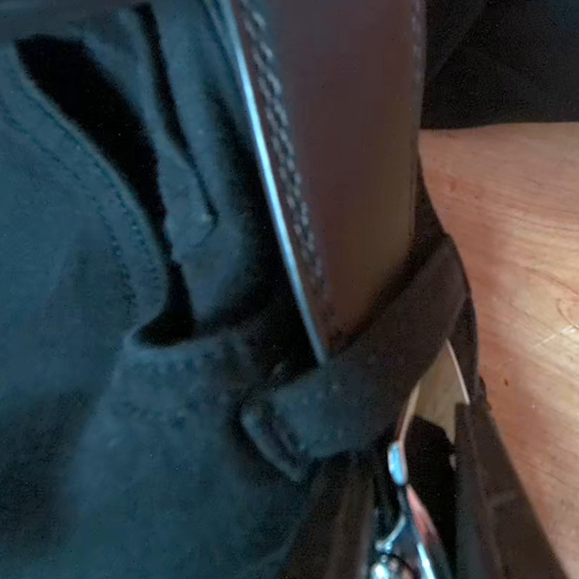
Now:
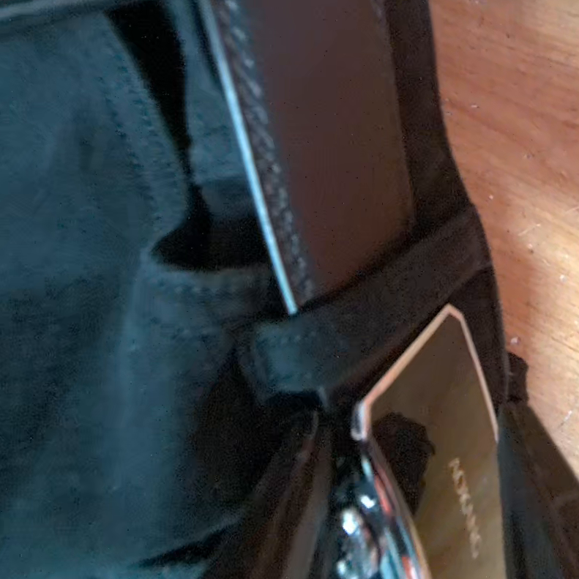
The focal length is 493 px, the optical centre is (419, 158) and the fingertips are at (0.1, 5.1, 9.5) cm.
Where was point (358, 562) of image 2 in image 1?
out of view
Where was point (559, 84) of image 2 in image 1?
[519, 236]
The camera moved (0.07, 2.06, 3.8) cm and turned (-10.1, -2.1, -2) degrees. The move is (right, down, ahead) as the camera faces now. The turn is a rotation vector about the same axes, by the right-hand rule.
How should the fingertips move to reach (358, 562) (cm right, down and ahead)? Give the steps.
Match in image 1: out of view, so can't triangulate
Estimated depth ≈ 8.2 cm
Right of the camera ≈ -1.0 cm
Down from the camera ≈ 6.3 cm
Offset = (right, down, depth) - fingertips = (-1.0, 6.3, 8.2) - (0.1, 5.1, 9.5) = (-1.1, 1.2, -1.3) cm
Between the fingers? yes
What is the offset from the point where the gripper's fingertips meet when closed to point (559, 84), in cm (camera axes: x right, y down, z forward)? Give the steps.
Match in image 1: (519, 236)
Lens distortion: small, but non-square pixels can throw off triangulation
Estimated depth ≈ 18.0 cm
Right of the camera ≈ 5.1 cm
Down from the camera ≈ -2.5 cm
Offset = (right, down, depth) - fingertips = (5.1, -2.5, 18.0) - (0.1, 5.1, 9.5) = (5.0, -7.6, 8.5) cm
Between the fingers? no
